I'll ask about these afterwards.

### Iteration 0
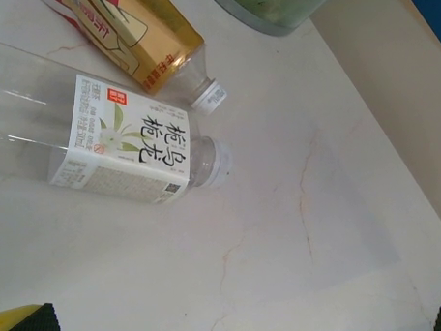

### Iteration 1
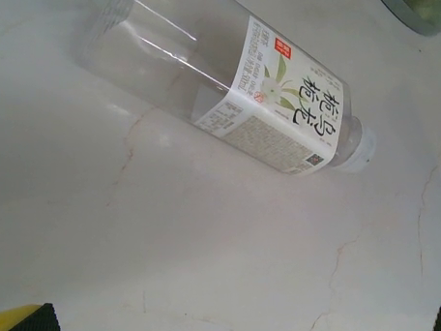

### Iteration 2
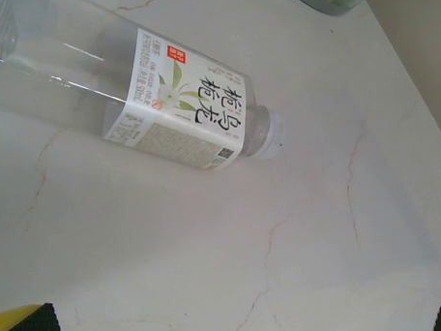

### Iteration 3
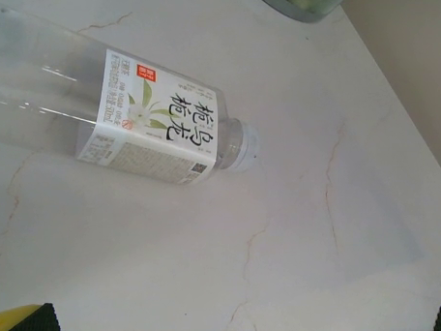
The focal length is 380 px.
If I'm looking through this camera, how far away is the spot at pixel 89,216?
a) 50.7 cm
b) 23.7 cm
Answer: b
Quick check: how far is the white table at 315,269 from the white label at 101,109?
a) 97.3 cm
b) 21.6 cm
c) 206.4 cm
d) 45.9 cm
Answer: b
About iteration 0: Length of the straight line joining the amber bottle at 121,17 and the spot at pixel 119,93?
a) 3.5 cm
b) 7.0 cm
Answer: b
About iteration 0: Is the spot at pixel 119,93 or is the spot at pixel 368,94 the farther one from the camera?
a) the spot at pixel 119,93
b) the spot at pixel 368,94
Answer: b
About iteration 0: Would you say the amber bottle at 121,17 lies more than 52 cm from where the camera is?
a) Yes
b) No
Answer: b
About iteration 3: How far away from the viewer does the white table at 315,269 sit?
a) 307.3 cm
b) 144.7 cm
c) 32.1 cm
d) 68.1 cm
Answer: c
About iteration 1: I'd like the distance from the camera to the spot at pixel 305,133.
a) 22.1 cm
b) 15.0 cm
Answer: a
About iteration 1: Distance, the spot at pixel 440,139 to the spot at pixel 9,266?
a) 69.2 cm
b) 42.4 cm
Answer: b
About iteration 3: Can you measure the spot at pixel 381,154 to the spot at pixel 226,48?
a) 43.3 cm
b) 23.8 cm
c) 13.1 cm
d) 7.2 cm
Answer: b
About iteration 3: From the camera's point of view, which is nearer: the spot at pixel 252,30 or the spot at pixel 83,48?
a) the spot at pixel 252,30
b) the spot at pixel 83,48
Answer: b
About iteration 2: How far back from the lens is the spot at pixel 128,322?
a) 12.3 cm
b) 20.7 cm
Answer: b
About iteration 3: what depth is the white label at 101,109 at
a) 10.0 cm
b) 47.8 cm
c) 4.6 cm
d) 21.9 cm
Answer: d
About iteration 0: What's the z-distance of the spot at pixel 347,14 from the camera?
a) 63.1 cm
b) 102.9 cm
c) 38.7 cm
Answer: a
